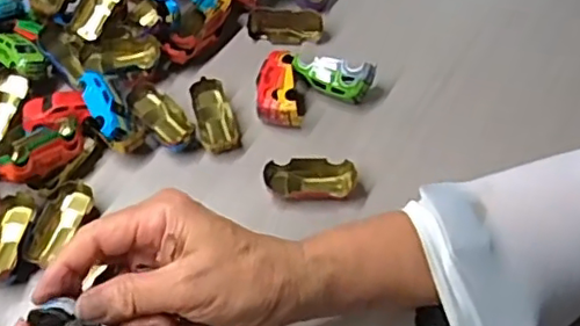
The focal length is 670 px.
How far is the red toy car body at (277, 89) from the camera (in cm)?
53.7
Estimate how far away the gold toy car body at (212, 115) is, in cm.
53.2
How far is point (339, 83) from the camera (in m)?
0.525
